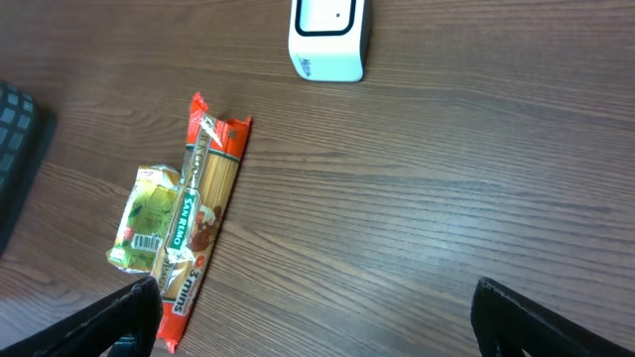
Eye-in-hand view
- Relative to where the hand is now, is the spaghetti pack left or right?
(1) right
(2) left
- (2)
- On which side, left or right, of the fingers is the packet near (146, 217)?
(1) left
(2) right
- (1)
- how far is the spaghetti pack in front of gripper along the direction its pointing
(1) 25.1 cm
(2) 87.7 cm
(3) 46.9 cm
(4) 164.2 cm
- (1)
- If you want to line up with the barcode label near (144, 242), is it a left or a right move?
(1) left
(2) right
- (1)
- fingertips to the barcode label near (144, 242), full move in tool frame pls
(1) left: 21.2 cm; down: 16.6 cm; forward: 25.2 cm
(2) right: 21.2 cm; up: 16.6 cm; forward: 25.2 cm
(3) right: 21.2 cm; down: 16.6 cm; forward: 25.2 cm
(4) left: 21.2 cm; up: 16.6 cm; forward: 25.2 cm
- (1)
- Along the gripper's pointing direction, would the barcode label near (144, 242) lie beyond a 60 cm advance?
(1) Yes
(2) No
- (2)
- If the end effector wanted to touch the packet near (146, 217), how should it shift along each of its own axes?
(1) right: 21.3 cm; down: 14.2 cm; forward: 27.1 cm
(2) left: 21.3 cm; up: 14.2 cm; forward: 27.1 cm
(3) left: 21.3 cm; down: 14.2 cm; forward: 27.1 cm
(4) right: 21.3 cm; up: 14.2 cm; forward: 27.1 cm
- (3)
